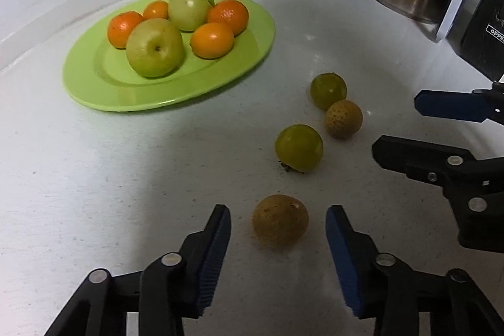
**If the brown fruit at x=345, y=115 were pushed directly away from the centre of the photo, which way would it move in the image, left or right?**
right

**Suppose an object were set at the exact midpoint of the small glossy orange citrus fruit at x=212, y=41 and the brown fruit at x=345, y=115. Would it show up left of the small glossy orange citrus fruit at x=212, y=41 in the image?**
no

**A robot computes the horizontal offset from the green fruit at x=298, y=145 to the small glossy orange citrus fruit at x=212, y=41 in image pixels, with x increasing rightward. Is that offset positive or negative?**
negative

